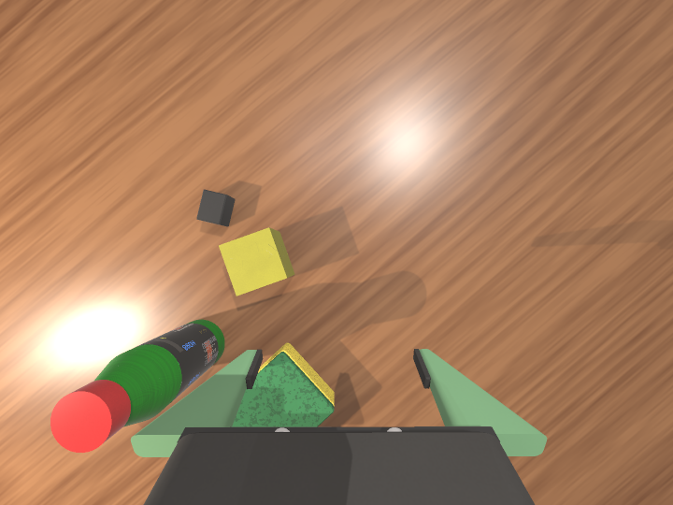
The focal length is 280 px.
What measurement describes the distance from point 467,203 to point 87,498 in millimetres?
444

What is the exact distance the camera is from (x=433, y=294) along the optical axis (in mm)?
262

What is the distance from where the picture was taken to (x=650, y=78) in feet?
0.866

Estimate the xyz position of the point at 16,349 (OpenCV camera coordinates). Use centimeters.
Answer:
(-29.5, 8.9, 26.1)

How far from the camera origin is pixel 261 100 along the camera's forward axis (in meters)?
0.263

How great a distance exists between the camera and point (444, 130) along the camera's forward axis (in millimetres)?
263

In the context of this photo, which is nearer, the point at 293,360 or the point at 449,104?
the point at 293,360

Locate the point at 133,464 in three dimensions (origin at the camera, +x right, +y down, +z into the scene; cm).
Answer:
(-18.7, 19.5, 26.0)

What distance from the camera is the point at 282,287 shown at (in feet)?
0.859

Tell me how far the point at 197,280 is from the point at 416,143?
0.785 ft

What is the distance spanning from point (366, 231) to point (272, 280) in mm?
98

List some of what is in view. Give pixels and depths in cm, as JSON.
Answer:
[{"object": "block", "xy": [216, 208], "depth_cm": 24.1}, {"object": "sponge", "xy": [286, 395], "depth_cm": 23.0}, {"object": "cube", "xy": [256, 260], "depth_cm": 22.0}, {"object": "bottle", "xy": [136, 385], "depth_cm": 15.8}]

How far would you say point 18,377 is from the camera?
26.1cm

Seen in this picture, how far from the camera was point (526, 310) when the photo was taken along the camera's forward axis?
26.2 cm

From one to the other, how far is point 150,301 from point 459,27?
38.4 centimetres

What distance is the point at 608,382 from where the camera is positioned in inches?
10.28

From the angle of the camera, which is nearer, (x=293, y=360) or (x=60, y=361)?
(x=293, y=360)
